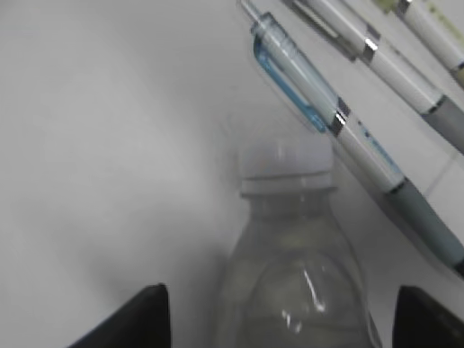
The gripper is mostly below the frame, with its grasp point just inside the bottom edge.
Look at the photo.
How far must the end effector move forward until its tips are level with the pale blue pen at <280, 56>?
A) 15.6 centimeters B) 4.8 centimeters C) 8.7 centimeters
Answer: C)
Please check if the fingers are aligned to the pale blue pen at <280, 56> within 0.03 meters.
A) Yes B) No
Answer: B)
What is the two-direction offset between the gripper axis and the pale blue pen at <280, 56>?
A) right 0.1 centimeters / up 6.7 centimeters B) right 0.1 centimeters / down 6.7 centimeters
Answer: A)
